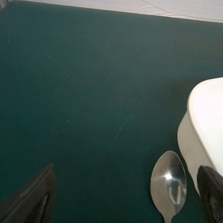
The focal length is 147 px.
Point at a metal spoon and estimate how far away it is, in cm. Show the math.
Pixel: (168, 180)
Edges: (150, 188), (186, 188)
Size in pixels = 186 - 150 = 36 px
Physical size ≈ 3.6 cm
Distance = focal length * physical size / size in pixels = 147 * 3.6 / 36 = 14.7 cm
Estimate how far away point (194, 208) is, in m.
0.14
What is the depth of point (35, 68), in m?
0.23
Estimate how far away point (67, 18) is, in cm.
32.8
